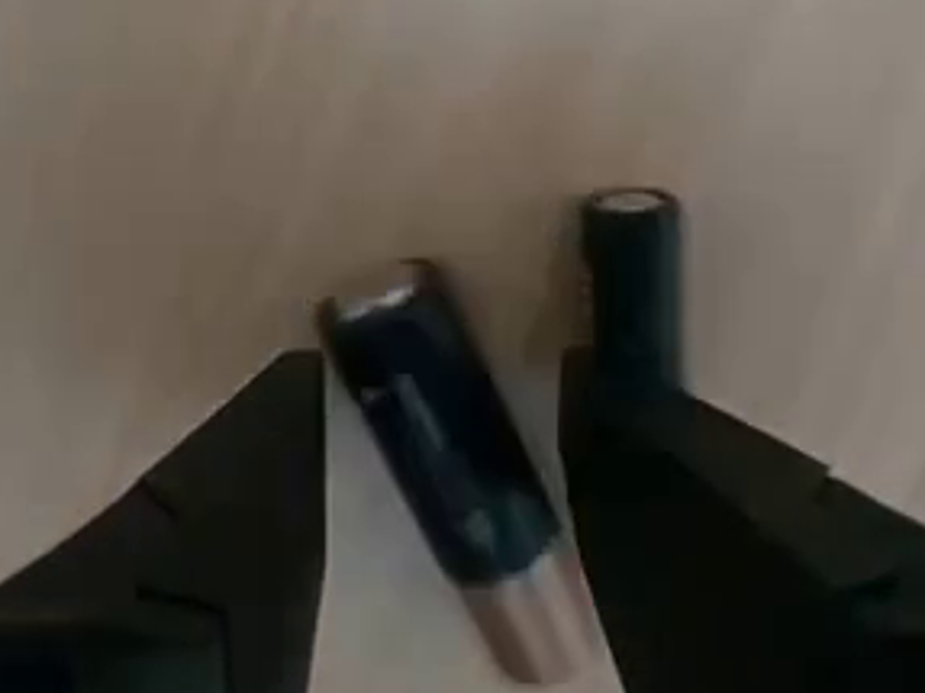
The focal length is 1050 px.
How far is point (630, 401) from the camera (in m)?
0.09
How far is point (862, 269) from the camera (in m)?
0.12
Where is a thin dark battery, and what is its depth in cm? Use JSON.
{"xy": [394, 333], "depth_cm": 10.6}
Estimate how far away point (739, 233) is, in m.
0.11
